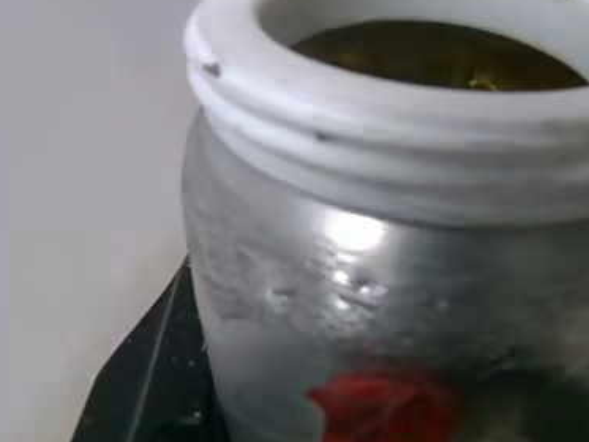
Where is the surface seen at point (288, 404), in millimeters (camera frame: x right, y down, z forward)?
(-1, 17, 58)

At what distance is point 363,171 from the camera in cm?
5.3

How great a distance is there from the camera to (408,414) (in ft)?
0.185

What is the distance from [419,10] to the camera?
0.211ft

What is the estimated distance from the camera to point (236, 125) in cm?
5.4

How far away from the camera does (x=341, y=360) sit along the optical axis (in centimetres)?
5.6

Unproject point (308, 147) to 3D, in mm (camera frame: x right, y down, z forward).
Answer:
(1, -6, 53)

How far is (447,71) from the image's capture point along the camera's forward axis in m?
0.068

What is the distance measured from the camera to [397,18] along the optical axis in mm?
65

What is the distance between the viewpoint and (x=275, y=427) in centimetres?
6.0

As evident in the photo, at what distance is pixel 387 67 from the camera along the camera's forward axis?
6.8 centimetres

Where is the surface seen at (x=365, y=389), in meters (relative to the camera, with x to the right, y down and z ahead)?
(0.006, 0.015, 0.056)
